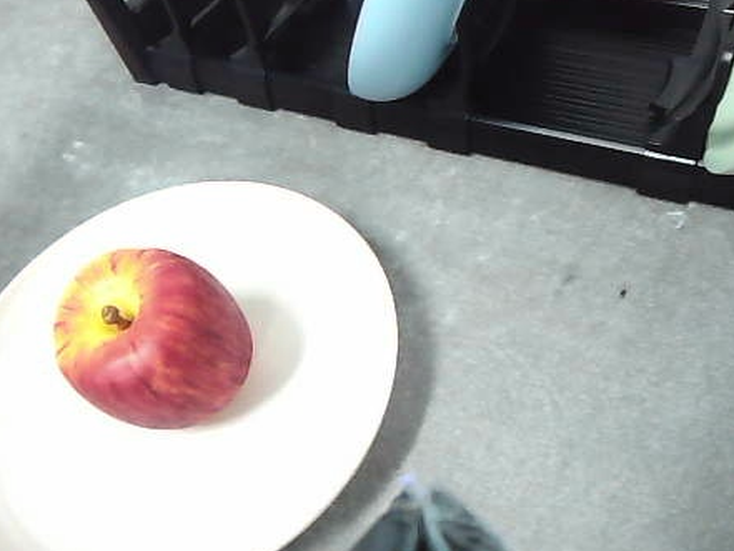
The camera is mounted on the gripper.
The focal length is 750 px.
distance from camera to the apple at <152, 337>? Use a full sentence.
In this image, the depth of the apple at <152, 337> is roughly 11.0 inches.
4 inches wide hole, the apple at <152, 337> pass or not
yes
